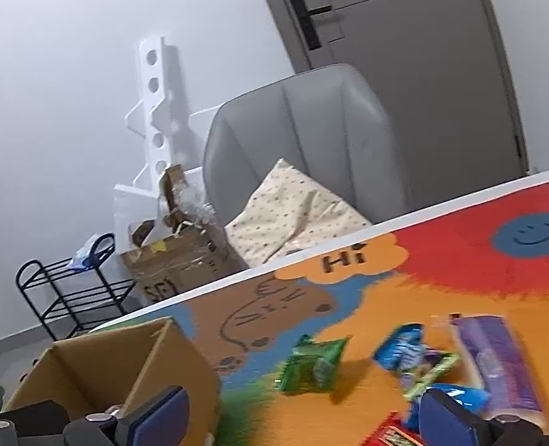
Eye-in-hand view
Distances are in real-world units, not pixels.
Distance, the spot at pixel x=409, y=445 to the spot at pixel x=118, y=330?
~24.8 cm
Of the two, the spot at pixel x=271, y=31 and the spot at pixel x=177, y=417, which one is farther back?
the spot at pixel x=271, y=31
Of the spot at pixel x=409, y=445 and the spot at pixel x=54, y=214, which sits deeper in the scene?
the spot at pixel x=54, y=214
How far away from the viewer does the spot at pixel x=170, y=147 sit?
~194.4 cm
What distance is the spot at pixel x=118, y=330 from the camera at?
~37.6 cm
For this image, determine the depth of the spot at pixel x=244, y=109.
~116.9 cm
